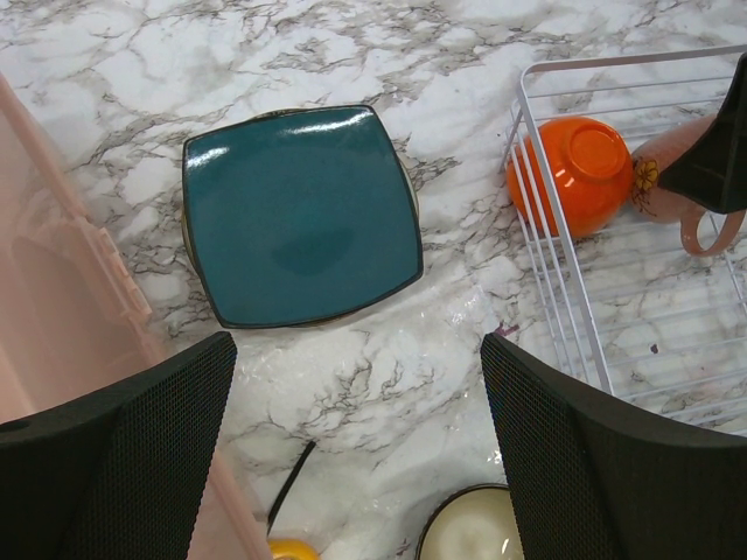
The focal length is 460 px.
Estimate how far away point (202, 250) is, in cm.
36.8
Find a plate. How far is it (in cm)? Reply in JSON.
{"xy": [300, 212], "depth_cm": 38.7}
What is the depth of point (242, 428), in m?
0.375
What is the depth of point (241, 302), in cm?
36.0
